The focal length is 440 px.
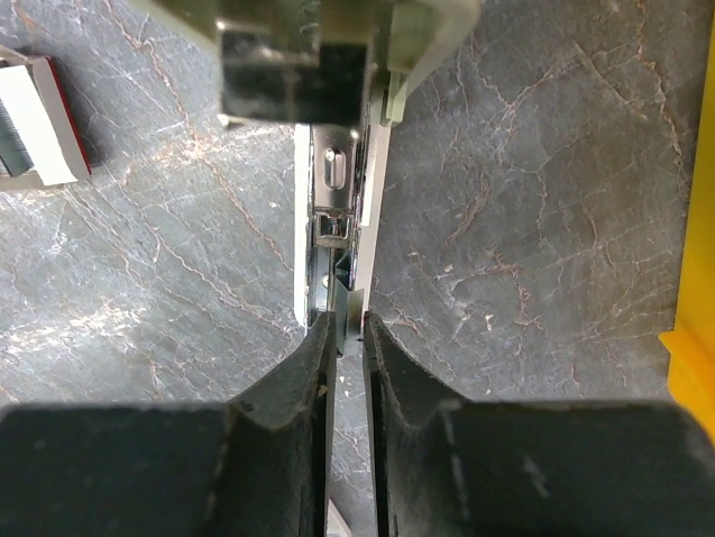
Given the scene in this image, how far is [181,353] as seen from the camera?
0.207m

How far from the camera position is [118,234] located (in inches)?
6.75

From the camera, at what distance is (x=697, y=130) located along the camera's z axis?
0.464 feet

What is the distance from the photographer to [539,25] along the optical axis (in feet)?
0.416

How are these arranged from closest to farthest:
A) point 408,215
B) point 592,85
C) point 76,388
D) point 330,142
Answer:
point 330,142
point 592,85
point 408,215
point 76,388

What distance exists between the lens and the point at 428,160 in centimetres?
15.0

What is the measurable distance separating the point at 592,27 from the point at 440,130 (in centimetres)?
5.1

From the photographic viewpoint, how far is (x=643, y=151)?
0.146 metres

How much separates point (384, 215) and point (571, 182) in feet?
0.218

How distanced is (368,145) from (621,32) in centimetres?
8.2

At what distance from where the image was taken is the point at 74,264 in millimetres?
180

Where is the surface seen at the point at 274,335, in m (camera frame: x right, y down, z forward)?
(-0.038, 0.030, 0.198)

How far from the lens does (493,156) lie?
0.488ft

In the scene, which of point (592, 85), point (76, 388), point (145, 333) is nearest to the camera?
point (592, 85)

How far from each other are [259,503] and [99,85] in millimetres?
147

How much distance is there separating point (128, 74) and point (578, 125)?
146 millimetres

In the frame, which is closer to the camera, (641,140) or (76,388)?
(641,140)

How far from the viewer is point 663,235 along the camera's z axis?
6.42 inches

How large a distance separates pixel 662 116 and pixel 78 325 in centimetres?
24.6

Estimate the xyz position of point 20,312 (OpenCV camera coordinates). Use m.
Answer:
(-0.153, 0.020, 0.196)

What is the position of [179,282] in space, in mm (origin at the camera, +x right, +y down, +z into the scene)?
(-75, 6, 184)

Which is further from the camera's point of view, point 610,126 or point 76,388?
point 76,388

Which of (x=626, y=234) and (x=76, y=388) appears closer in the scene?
(x=626, y=234)
